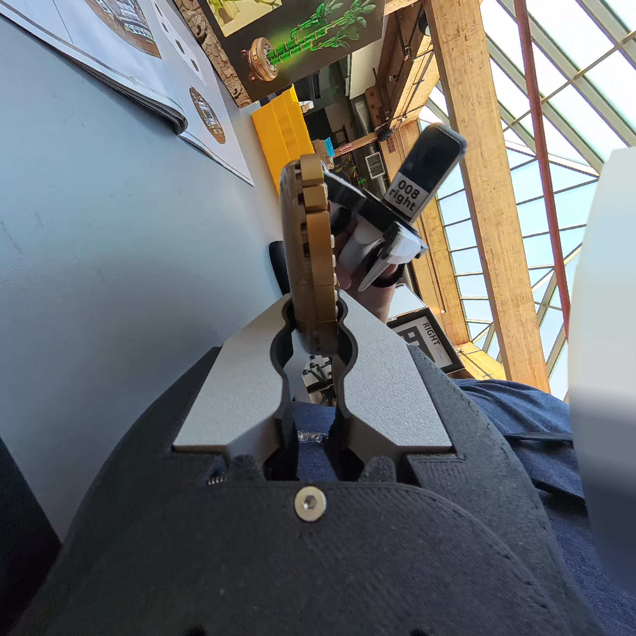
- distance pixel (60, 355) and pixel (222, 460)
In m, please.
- 0.076m
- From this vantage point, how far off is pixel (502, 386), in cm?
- 36.3cm
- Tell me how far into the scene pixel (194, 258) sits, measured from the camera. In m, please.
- 0.193m
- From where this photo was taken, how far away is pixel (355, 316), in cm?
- 11.1cm
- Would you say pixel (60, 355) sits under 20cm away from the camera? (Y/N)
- Y
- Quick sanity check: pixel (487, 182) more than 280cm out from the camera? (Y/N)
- Y
